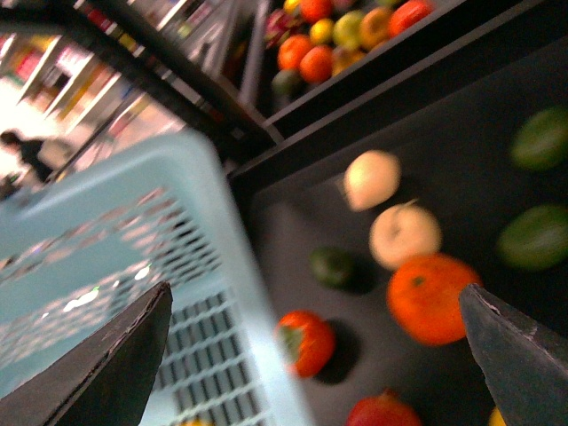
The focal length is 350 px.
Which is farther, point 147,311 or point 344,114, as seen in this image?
point 344,114

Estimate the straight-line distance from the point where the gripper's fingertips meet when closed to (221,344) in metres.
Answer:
0.324

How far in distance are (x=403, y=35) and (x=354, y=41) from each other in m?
0.205

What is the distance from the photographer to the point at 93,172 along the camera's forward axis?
0.239m

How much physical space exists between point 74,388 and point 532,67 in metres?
0.641

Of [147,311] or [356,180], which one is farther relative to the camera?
[356,180]

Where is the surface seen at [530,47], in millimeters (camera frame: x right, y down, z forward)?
(361, -249, 513)

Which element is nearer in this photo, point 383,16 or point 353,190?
point 353,190

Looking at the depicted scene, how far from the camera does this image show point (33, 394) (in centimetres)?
6.1

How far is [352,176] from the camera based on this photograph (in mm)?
524

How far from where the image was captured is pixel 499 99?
0.514 meters

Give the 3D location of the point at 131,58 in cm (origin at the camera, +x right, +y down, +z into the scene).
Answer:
(-27.6, -28.9, 63.5)

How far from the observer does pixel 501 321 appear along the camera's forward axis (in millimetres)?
81

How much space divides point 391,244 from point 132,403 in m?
0.394

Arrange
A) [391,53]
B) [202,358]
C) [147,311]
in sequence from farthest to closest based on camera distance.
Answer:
[391,53] > [202,358] > [147,311]

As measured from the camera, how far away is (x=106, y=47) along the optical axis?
60.9 centimetres

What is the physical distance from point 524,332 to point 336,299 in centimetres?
43.4

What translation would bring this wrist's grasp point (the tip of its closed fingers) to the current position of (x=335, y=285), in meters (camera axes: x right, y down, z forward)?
(0.060, 0.069, 0.373)

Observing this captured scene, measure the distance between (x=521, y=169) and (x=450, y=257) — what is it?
0.139m

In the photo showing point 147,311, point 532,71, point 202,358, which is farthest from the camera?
point 532,71

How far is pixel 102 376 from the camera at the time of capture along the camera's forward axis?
6.7 cm

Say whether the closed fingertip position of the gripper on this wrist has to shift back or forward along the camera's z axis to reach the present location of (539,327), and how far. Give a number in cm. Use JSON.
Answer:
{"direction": "back", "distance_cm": 2.4}

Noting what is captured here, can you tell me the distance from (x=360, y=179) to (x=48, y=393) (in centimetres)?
48.5

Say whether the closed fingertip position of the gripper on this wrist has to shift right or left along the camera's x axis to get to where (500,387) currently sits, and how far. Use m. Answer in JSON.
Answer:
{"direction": "right", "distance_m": 0.044}

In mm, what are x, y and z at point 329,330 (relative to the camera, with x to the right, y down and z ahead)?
(60, 149, 464)

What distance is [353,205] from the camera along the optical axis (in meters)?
0.538

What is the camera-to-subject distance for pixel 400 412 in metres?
0.354
